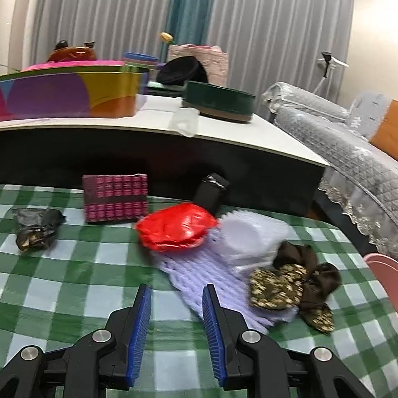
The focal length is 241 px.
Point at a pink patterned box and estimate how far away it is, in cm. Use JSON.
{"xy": [115, 198], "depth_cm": 27.1}
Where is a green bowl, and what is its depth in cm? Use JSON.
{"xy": [219, 101], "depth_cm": 36.9}
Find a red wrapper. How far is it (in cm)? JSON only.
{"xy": [175, 228], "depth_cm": 22.7}
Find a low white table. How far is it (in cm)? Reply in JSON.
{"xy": [138, 128], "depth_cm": 26.7}
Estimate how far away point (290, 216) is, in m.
0.35
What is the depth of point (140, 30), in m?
1.45
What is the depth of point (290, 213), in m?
0.35
